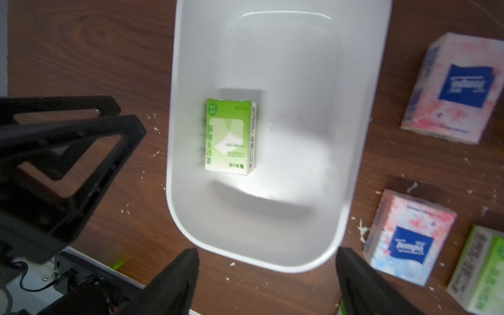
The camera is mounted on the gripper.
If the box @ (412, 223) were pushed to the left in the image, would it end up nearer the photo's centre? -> yes
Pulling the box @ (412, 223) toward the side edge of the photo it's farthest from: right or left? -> left
